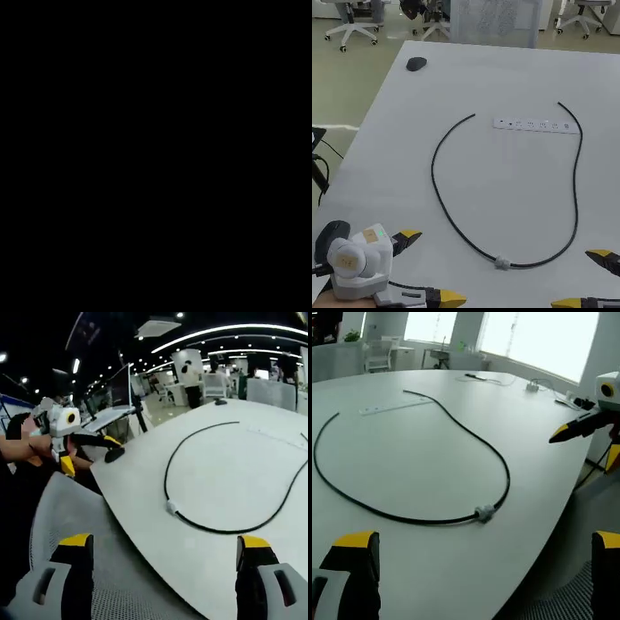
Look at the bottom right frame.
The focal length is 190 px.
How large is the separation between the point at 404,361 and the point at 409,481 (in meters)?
3.691

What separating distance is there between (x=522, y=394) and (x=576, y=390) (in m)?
1.147

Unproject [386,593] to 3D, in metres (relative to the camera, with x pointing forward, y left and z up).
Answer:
(0.169, 0.096, -0.149)

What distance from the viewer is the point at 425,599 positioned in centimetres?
17.7

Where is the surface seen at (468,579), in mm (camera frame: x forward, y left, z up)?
(213, 0, -147)

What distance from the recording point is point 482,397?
1.023m

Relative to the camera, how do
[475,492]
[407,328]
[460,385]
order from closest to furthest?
[475,492] → [460,385] → [407,328]

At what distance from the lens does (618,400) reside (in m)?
0.227

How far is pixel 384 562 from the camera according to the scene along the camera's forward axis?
203 mm

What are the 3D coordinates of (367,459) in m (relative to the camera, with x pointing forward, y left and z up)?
(0.355, 0.204, 0.011)

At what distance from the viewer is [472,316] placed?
106.17 inches

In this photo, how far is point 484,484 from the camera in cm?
38.5

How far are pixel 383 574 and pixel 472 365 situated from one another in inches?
79.84

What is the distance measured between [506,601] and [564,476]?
403mm

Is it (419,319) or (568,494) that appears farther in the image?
(419,319)

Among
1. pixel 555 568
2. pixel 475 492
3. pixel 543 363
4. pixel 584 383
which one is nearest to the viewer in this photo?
pixel 555 568

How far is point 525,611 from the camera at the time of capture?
183mm

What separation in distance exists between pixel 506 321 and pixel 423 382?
2458 mm

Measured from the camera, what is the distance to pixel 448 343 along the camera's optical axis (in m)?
3.320

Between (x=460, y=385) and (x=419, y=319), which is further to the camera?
(x=419, y=319)

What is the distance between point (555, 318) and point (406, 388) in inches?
97.62

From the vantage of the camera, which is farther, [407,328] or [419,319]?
[407,328]

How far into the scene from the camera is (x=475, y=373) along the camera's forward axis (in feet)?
5.886
